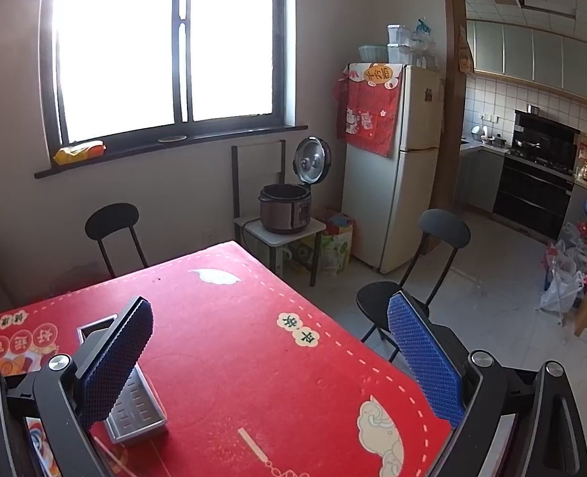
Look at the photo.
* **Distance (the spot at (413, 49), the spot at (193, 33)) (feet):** 4
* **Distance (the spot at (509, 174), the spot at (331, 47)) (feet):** 8
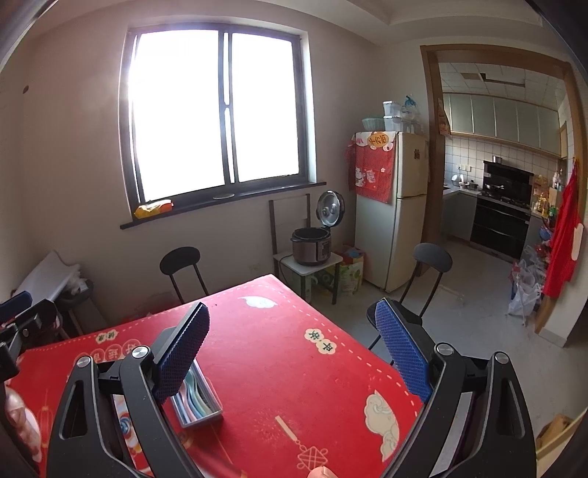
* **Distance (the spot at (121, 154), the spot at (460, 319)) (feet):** 9
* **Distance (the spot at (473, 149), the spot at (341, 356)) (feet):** 13
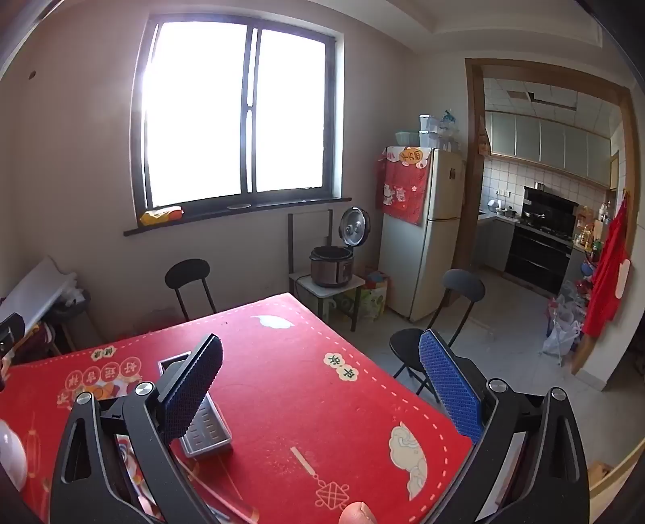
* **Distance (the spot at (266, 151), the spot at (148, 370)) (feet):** 5
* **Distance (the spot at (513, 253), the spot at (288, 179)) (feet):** 10
